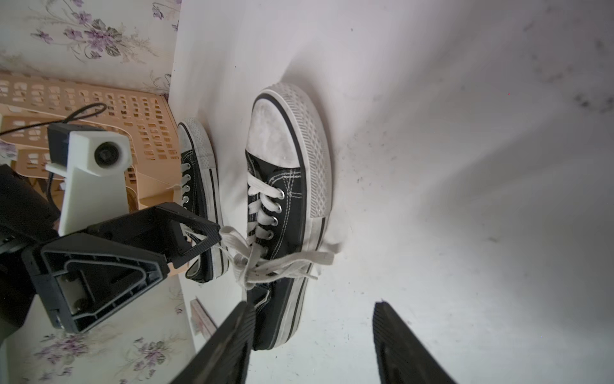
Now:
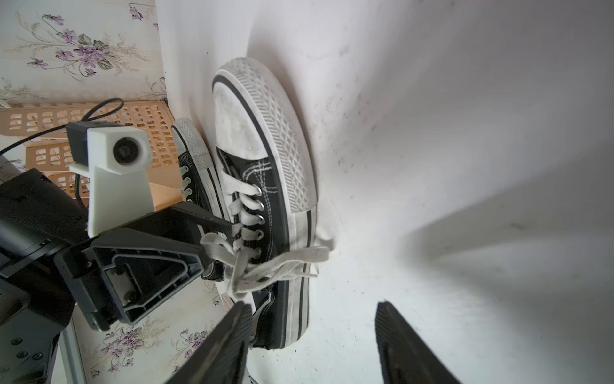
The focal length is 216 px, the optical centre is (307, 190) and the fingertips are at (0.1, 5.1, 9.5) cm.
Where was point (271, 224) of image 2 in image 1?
[285, 226]
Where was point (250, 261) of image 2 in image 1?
[261, 256]
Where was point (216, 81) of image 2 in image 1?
[261, 98]
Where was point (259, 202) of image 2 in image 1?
[278, 205]
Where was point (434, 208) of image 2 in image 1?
[433, 222]
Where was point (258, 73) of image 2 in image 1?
[302, 99]
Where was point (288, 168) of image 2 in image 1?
[315, 179]
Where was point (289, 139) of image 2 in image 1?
[319, 155]
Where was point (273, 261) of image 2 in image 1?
[284, 259]
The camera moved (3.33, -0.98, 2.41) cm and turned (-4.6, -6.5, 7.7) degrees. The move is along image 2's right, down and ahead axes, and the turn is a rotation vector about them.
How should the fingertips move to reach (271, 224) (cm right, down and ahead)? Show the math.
Match in image 1: (285, 226)
Lens distortion: small
Without the rotation = (285, 226) rotated by (4.6, 6.5, -7.7) degrees = (313, 209)
Parallax in x = 313 − 271 = 42 px
Pixels from centre = 313 − 307 = 6 px
Depth = (focal length × move right − pixels from centre × move ahead) / parallax = (216 × 3.33 − 6 × 2.41) / 42 = (719.28 − 14.46) / 42 = 704.82 / 42 = 16.8 cm
Right of the camera ≈ -2.8 cm
Down from the camera ≈ 2.4 cm
From the fingertips = (right, down, depth) − fingertips = (-2.8, 2.4, 16.8) − (0.1, 5.1, 9.5) = (-2.9, -2.7, 7.3) cm
Between the fingers? no
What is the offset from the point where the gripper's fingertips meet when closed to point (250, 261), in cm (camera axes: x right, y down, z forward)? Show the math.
Match in image 1: (261, 256)
Lens distortion: small
Without the rotation = (261, 256) rotated by (4.6, 6.5, -7.7) degrees = (294, 240)
Parallax in x = 294 − 250 = 44 px
Pixels from centre = 294 − 307 = -13 px
Depth = (focal length × move right − pixels from centre × move ahead) / parallax = (216 × 3.33 − (-13) × 2.41) / 44 = (719.28 − (-31.33)) / 44 = 750.61 / 44 = 17.1 cm
Right of the camera ≈ -4.6 cm
Down from the camera ≈ 5.2 cm
From the fingertips = (right, down, depth) − fingertips = (-4.6, 5.2, 17.1) − (0.1, 5.1, 9.5) = (-4.7, 0.1, 7.6) cm
Between the fingers? no
